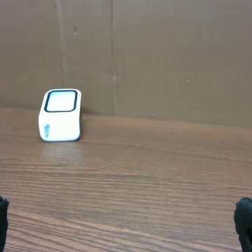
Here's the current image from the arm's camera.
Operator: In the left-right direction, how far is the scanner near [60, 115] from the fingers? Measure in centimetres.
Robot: 14.9 left
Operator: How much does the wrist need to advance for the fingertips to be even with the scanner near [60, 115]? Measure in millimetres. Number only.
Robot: 391
